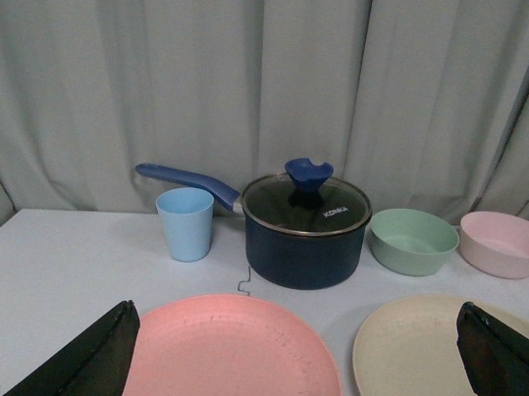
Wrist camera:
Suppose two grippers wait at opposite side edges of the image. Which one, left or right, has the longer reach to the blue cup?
Right

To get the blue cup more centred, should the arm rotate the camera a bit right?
No

